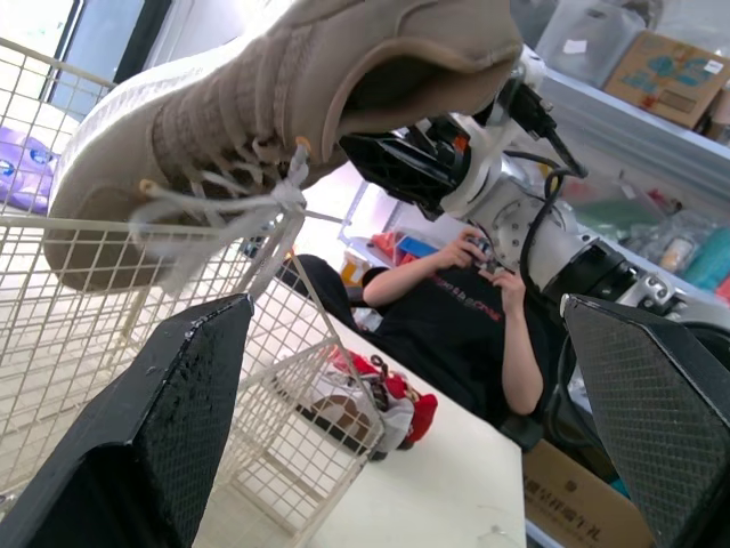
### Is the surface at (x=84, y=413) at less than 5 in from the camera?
Yes.

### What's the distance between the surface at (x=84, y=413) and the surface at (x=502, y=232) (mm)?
329 mm.

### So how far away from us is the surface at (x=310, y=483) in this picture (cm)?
37.9 cm.

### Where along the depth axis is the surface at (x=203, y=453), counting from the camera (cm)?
7.3 cm.

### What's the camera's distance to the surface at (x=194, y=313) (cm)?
8.0 cm.

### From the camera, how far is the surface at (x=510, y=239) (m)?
0.351 m.

